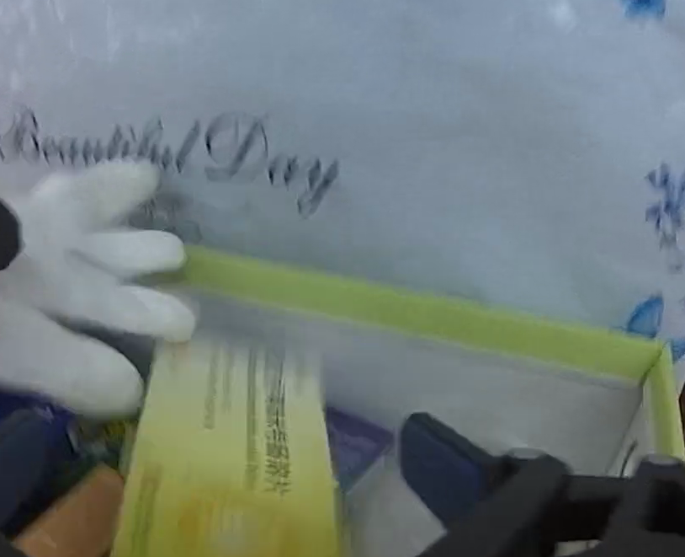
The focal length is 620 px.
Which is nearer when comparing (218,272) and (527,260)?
(527,260)

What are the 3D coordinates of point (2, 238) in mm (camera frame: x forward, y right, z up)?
(118, -71, 8)

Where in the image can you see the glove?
(92, 293)

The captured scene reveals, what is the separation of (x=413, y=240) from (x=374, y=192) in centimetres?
2.4

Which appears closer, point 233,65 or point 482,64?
point 482,64

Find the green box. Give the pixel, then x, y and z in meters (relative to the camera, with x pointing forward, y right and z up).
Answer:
(428,310), at (0.231, 0.032, -0.012)

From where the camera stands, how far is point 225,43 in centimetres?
22.1

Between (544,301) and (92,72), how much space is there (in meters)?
0.206

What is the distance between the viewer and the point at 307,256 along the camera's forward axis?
0.252 meters

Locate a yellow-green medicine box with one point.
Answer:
(235, 460)

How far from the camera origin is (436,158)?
0.727 feet

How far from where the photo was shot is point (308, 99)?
224mm

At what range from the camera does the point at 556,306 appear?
0.764 ft

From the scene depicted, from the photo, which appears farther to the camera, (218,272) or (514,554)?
(218,272)

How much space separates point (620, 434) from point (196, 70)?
0.710ft

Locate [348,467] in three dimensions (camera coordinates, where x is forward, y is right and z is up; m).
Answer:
(0.233, 0.004, -0.072)

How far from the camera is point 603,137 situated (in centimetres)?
20.2

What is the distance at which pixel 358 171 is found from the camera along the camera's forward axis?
0.231 meters

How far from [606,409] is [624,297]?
42mm

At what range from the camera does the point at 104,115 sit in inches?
9.76
